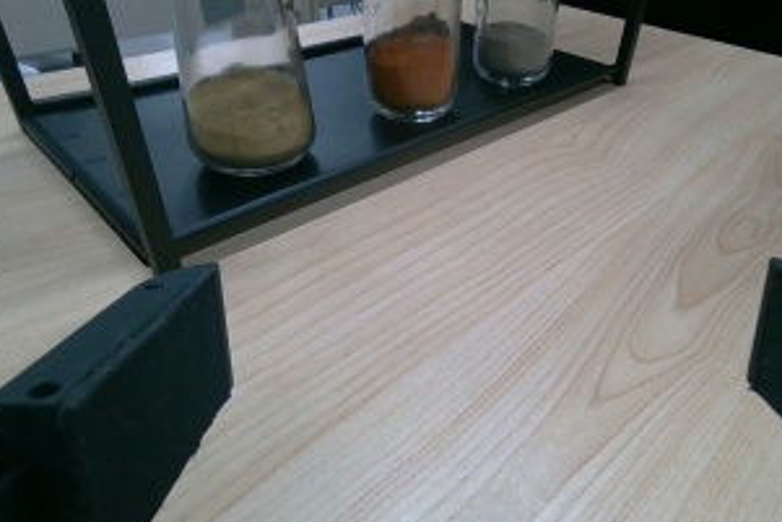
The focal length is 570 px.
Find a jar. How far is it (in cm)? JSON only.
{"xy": [240, 50], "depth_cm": 28.0}
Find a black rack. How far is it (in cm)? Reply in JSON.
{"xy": [110, 133], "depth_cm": 21.7}
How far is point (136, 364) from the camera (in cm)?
6.8
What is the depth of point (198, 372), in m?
0.083
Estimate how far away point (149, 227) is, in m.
0.242
